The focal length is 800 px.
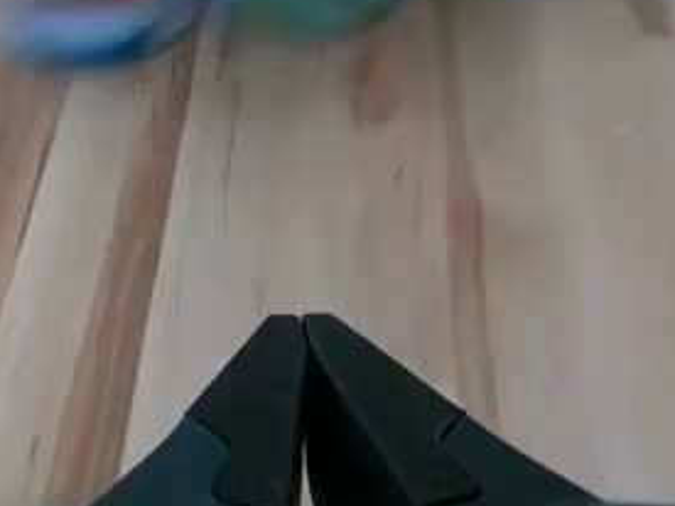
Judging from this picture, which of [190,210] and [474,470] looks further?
[190,210]

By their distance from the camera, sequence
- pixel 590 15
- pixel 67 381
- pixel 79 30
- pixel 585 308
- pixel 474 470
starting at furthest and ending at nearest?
pixel 590 15 → pixel 79 30 → pixel 585 308 → pixel 67 381 → pixel 474 470

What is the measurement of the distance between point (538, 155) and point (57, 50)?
0.563 feet

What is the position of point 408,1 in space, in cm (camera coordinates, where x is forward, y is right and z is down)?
(31.2, 2.7, -9.9)

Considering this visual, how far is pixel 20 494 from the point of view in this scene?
19.9cm

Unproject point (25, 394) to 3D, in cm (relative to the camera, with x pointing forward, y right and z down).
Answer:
(21.4, -8.7, 3.9)

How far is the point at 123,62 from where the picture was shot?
0.933 ft

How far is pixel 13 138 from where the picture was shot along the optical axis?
0.862 ft

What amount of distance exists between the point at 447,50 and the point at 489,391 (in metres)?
0.134

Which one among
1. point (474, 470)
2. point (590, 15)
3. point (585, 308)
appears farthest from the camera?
point (590, 15)

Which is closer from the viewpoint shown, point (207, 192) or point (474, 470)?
point (474, 470)

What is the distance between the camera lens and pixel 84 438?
0.685 feet

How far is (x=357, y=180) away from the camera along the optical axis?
262 millimetres

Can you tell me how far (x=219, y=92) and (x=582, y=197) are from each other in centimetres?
12.7

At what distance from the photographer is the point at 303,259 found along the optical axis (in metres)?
0.244

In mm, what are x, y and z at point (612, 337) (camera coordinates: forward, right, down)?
(237, 77, 24)

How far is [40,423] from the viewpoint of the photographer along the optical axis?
8.25 inches

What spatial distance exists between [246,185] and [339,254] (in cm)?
3.9

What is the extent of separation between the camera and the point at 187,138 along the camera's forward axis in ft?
0.878

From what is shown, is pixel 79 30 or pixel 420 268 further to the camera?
pixel 79 30

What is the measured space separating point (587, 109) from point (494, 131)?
0.115 ft

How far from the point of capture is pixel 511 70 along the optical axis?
294 millimetres
